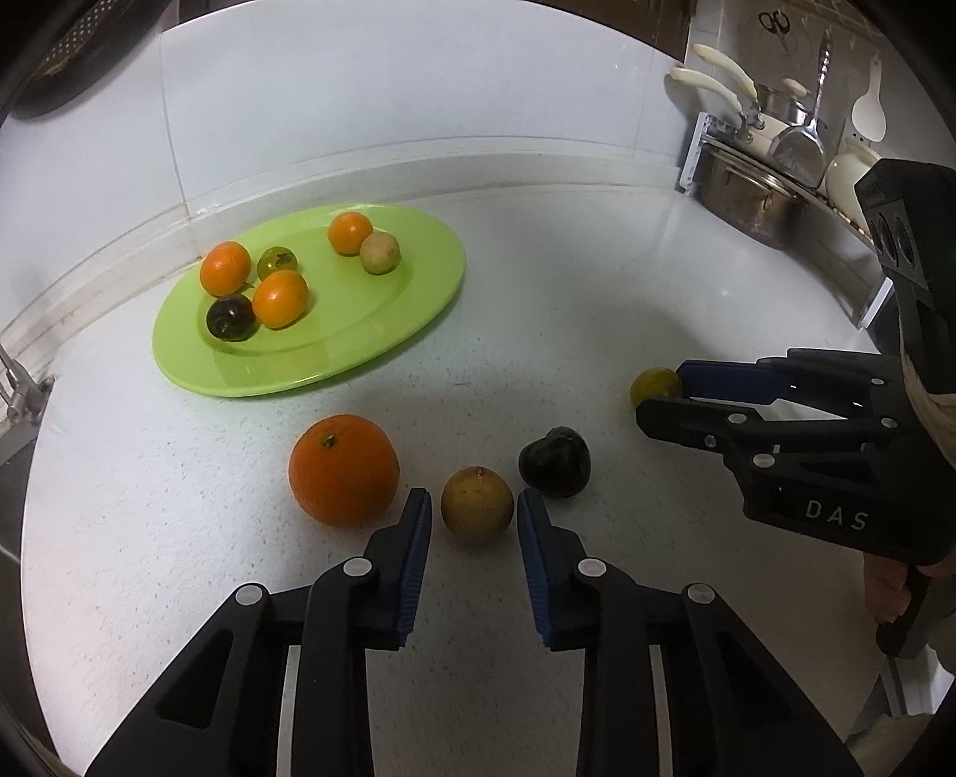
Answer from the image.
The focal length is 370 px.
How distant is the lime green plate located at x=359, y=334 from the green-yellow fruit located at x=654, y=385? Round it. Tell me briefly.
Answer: Close to 15 centimetres.
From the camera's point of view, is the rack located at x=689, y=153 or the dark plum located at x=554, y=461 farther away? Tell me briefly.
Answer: Probably the rack.
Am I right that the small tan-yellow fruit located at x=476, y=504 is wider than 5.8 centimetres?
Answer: No
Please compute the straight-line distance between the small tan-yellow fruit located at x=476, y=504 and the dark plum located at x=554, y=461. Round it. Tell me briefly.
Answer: Estimated: 3 centimetres.
